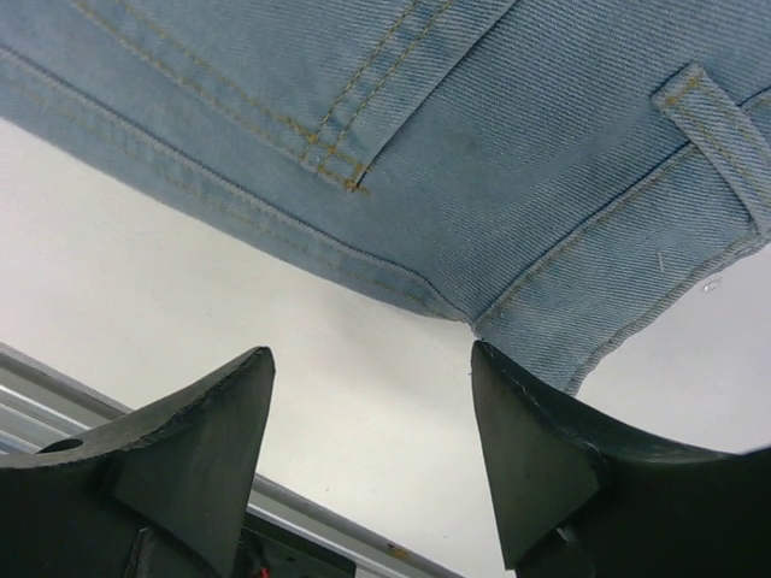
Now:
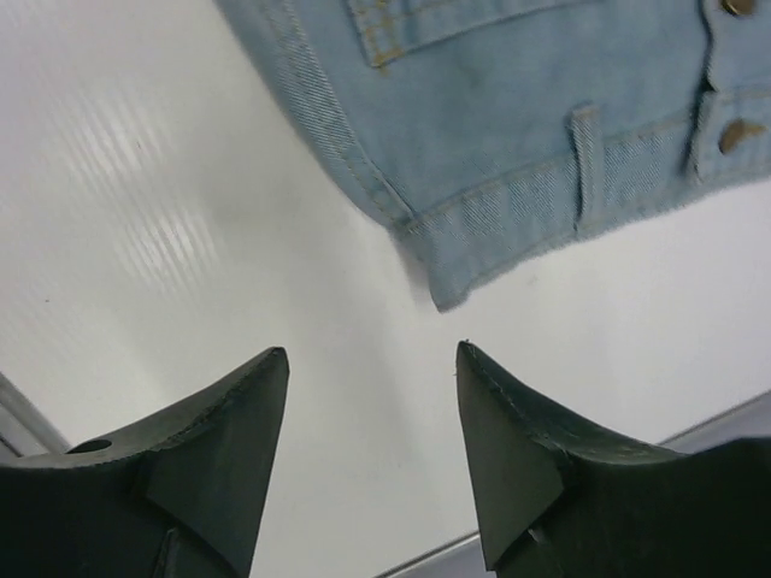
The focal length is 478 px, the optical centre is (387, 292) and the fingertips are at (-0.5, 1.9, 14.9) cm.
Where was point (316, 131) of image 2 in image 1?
[334, 275]
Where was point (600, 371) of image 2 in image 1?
out of view
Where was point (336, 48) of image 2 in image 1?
[303, 199]
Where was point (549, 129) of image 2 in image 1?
[629, 136]
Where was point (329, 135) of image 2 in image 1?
[349, 273]
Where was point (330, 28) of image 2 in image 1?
[286, 185]
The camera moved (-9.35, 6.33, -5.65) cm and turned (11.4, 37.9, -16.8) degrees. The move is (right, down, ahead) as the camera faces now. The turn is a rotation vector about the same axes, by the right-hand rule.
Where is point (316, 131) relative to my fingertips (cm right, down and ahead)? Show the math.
Same point in image 1: (334, 275)
Lens distortion: small
With the camera's turn undone = (334, 275) rotated by (-11.4, -37.9, 16.8) degrees = (-82, 304)
Shift in x = -82 − 316 = -398 px
Pixels from centre = -82 − 387 = -469 px
Depth = (focal length × move right − pixels from centre × move ahead) ÷ shift = (478 × (-9.35) − (-469) × (-5.65)) ÷ (-398) = (-4469.3 − 2649.85) ÷ (-398) = -7119.15 ÷ (-398) = 17.9 cm
Right of the camera = (x − centre x) × depth ÷ focal length = (316 − 387) × 17.9 ÷ 478 = -2.7 cm
Down from the camera = (y − centre y) × depth ÷ focal length = (131 − 292) × 17.9 ÷ 478 = -6.0 cm
From the fingertips = (right, down, depth) − fingertips = (-2.7, -6.0, 17.9) − (-0.5, 1.9, 14.9) = (-2.2, -7.9, 3.0) cm
Is that point where the fingertips would close? no
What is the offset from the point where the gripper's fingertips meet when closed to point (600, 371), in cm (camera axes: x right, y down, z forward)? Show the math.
Same point in image 1: out of view, so can't triangulate
Depth by eye ≈ 30.3 cm
Right of the camera = (x − centre x) × depth ÷ focal length = (600 − 387) × 30.3 ÷ 478 = 13.5 cm
Down from the camera = (y − centre y) × depth ÷ focal length = (371 − 292) × 30.3 ÷ 478 = 5.0 cm
From the fingertips = (right, down, depth) − fingertips = (13.5, 5.0, 30.3) − (-0.5, 1.9, 14.9) = (14.0, 3.1, 15.4) cm
Is that point where the fingertips would close? no
